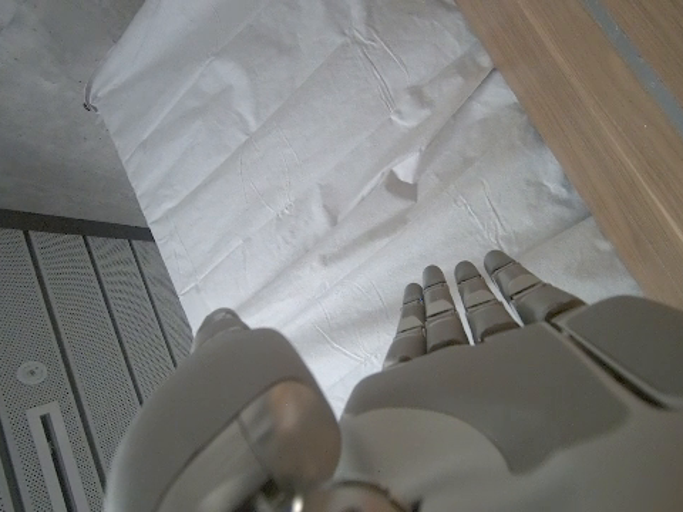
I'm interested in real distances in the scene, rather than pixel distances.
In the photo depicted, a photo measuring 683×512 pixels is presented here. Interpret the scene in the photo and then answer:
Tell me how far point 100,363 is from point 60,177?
667 mm

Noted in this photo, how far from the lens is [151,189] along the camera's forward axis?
2.958 feet

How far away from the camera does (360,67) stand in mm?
675

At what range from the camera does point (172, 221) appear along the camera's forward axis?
2.830 ft

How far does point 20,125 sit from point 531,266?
1.461m

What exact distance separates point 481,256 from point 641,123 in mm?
310

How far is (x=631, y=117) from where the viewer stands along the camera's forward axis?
0.320 metres

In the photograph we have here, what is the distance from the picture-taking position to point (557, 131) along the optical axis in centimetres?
48.1

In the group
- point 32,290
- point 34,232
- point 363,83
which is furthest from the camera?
point 34,232

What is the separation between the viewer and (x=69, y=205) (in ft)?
4.612

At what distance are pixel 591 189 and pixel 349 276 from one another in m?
0.436

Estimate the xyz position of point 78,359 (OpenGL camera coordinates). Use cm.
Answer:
(-96.8, -35.5, -121.0)

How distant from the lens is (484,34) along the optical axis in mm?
559

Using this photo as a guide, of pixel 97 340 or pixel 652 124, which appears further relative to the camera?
pixel 97 340

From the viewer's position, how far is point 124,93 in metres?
0.956

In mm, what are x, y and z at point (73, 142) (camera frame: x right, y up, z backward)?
(-929, 358, -1172)

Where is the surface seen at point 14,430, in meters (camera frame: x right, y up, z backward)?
(-0.976, -0.484, -0.983)

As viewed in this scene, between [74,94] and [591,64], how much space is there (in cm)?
132.0

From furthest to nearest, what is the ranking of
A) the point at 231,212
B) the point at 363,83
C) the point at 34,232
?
the point at 34,232 → the point at 231,212 → the point at 363,83

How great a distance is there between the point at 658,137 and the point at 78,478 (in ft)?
5.121

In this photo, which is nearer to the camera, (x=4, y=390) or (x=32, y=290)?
(x=4, y=390)

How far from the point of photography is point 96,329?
131.2 centimetres

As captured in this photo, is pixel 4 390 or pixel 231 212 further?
pixel 4 390
